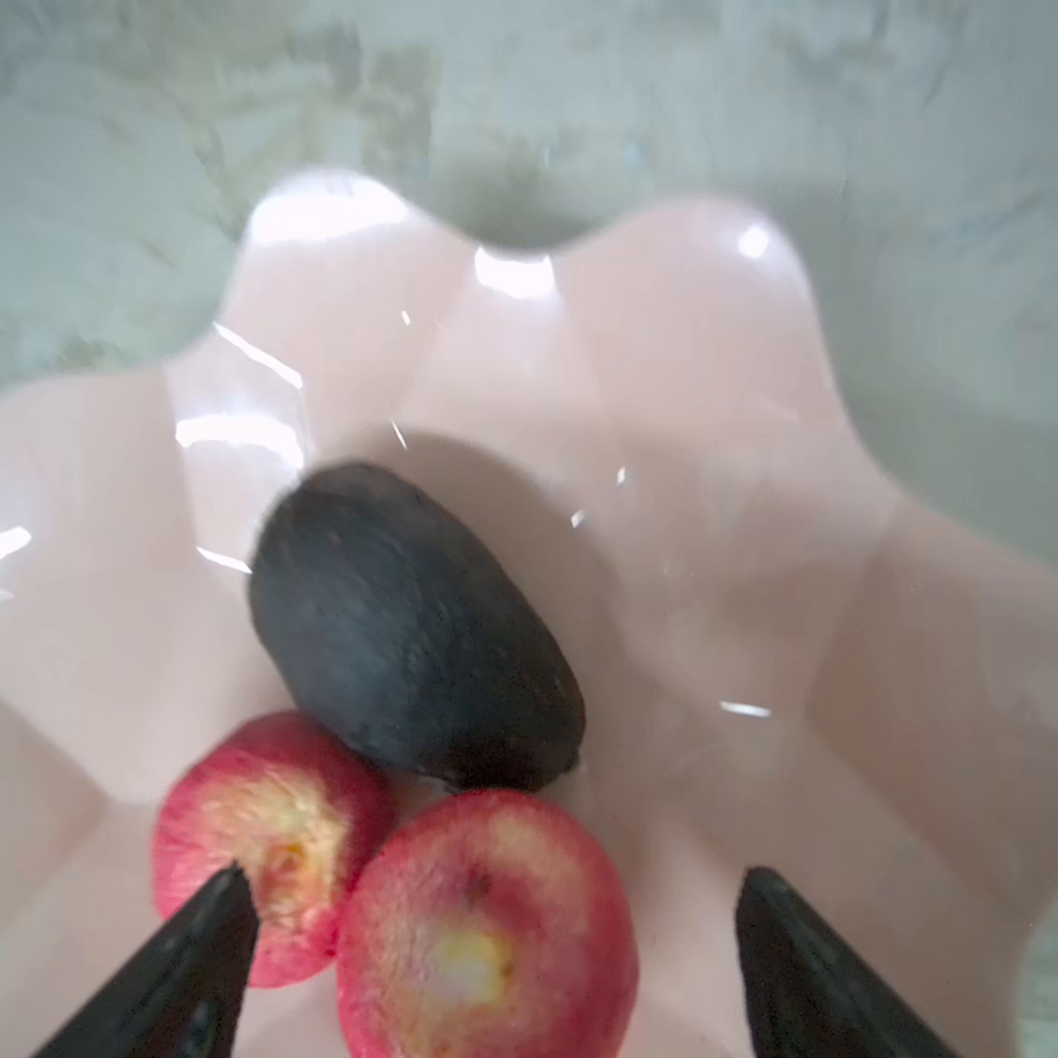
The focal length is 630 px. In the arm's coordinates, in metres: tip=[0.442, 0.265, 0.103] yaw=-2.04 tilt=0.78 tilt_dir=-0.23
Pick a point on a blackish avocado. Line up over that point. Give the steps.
Blackish avocado: pixel (414, 649)
Going straight down, the gripper lands at: (520, 881)
Gap right in the picture ~ -0.021 m
Gap up in the picture ~ 0.042 m
Picture right, in the arm's axes = (cos(yaw), sin(yaw)) = (cos(-2.04), sin(-2.04)) = (-0.452, -0.892)
Picture up, in the arm's axes = (-sin(yaw), cos(yaw)) = (0.892, -0.452)
Move = gap right * picture right + gap up * picture up = -0.021 * (-0.452, -0.892) + 0.042 * (0.892, -0.452) = (0.047, 0.000) m
New position = tip + move = (0.442, 0.265) + (0.047, 0.000) = (0.489, 0.265) m
Length of the move = sqrt(0.047**2 + 0.000**2) = 0.047 m
Lined up already (within 0.02 m)? 0.047 >= 0.02, so no
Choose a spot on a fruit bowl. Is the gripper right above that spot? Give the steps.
Fruit bowl: pixel (875, 715)
Going straight down, the gripper lands at: (520, 881)
Gap right in the picture ~ 0.070 m
Gap up in the picture ~ 0.028 m
Picture right, in the arm's axes = (cos(yaw), sin(yaw)) = (cos(-2.04), sin(-2.04)) = (-0.452, -0.892)
Picture up, in the arm's axes = (-sin(yaw), cos(yaw)) = (0.892, -0.452)
Move = gap right * picture right + gap up * picture up = 0.070 * (-0.452, -0.892) + 0.028 * (0.892, -0.452) = (-0.007, -0.075) m
New position = tip + move = (0.442, 0.265) + (-0.007, -0.075) = (0.435, 0.190) m
Length of the move = sqrt((-0.007)**2 + (-0.075)**2) = 0.075 m
Lined up (within 0.02 m)? 0.075 >= 0.02, so no
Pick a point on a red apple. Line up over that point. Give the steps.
Red apple: pixel (489, 938)
Going straight down, the gripper lands at: (520, 881)
Gap right in the picture ~ -0.006 m
Gap up in the picture ~ -0.009 m
Picture right, in the arm's axes = (cos(yaw), sin(yaw)) = (cos(-2.04), sin(-2.04)) = (-0.452, -0.892)
Picture up, in the arm's axes = (-sin(yaw), cos(yaw)) = (0.892, -0.452)
Move = gap right * picture right + gap up * picture up = -0.006 * (-0.452, -0.892) + (-0.009) * (0.892, -0.452) = (-0.005, 0.009) m
New position = tip + move = (0.442, 0.265) + (-0.005, 0.009) = (0.437, 0.274) m
Length of the move = sqrt((-0.005)**2 + 0.009**2) = 0.010 m
Lined up already (within 0.02 m)? 0.010 < 0.02, so yes
